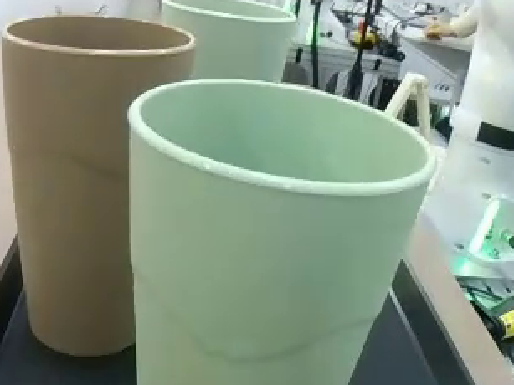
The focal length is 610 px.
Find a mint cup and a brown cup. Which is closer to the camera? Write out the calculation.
Mint cup: pixel (277, 195), depth ≈ 13.2 cm
Brown cup: pixel (76, 69), depth ≈ 21.9 cm
Comparison: 13.2 < 21.9
Closer to the camera: mint cup
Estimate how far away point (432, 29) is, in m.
2.118
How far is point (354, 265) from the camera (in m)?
0.147
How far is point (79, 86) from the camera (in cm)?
22.3
